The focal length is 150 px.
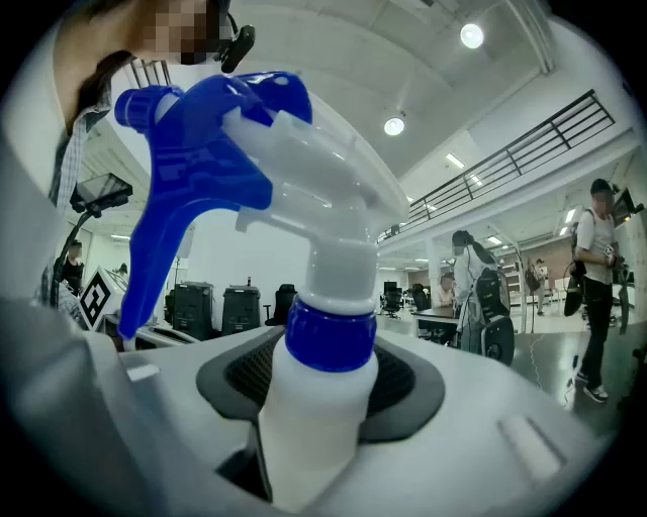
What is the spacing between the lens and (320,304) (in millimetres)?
69

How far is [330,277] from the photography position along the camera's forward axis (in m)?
0.071

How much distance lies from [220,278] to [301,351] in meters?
1.949

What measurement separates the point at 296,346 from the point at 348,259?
51 mm

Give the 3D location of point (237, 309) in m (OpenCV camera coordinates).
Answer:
(-0.906, 0.505, 1.392)

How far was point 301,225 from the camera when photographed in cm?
7.2

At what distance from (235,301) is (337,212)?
5.507 feet

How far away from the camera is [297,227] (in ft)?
0.238

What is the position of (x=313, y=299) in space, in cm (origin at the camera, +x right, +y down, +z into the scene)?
(-0.6, 1.9, 7.1)

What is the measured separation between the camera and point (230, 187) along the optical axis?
6.1 centimetres

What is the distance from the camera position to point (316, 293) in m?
0.072

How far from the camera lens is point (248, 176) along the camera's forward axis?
0.061 meters

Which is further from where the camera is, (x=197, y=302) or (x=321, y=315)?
(x=197, y=302)

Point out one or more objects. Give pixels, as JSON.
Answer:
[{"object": "spray bottle", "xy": [312, 405]}]

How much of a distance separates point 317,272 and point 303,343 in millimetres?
36

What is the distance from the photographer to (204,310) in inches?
51.21
